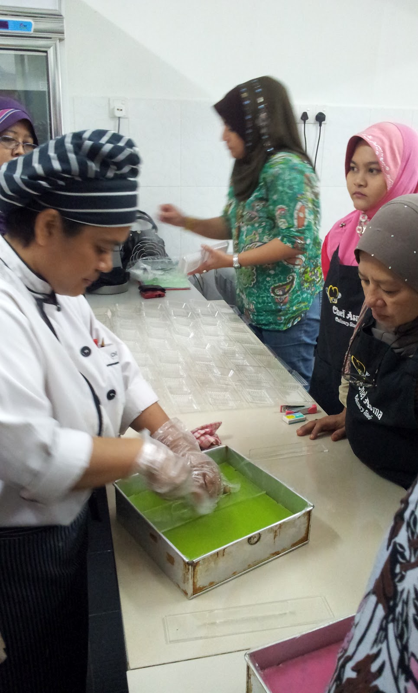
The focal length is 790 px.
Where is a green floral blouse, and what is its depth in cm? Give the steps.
Location: (288, 225)
Endpoints: (273, 329), (283, 153)
Apparent span = √((283 - 273)² + (329 - 153)²) = 176 px
Actual span ≈ 53.4 cm
Distance = focal length · actual span / apparent span = 790 · 53.4 / 176 = 239.7 cm
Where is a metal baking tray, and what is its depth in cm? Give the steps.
Location: (228, 552)
Endpoints: (143, 547), (310, 515)
Apparent span = √((310 - 143)² + (547 - 515)²) = 170 px
Actual span ≈ 33.5 cm
Distance = focal length · actual span / apparent span = 790 · 33.5 / 170 = 155.7 cm
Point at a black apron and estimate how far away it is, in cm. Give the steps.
Location: (335, 332)
Endpoints: (324, 411), (338, 246)
Apparent span = √((338 - 324)² + (411 - 246)²) = 166 px
Actual span ≈ 46.6 cm
Distance = focal length · actual span / apparent span = 790 · 46.6 / 166 = 221.8 cm
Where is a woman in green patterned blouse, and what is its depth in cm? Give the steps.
Location: (268, 222)
Endpoints: (249, 81), (308, 380)
Apparent span = √((308 - 249)² + (380 - 81)²) = 305 px
Actual span ≈ 91.1 cm
Distance = focal length · actual span / apparent span = 790 · 91.1 / 305 = 236.0 cm
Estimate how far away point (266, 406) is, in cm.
207.9
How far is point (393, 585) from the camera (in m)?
1.097
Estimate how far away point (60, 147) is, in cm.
141.0
